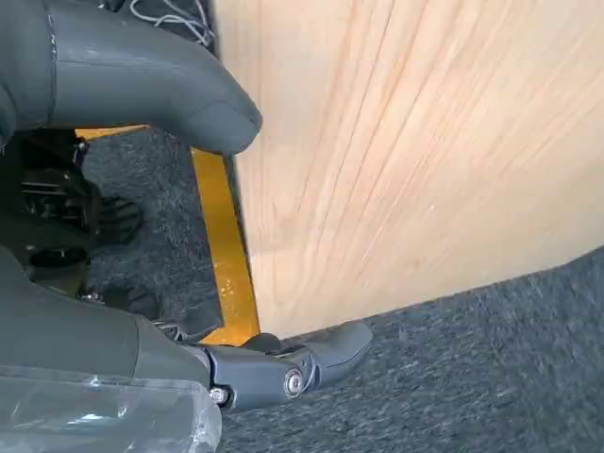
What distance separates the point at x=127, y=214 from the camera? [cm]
It's about 71.3 cm away.
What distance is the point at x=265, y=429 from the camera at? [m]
0.615 m.
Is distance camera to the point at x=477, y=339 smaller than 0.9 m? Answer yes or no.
yes
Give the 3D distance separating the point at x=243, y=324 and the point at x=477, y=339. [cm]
It's about 39.1 cm.
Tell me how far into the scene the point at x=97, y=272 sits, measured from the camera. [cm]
About 68.0 cm from the camera.
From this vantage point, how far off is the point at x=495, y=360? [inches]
I'd estimate 27.4 in.
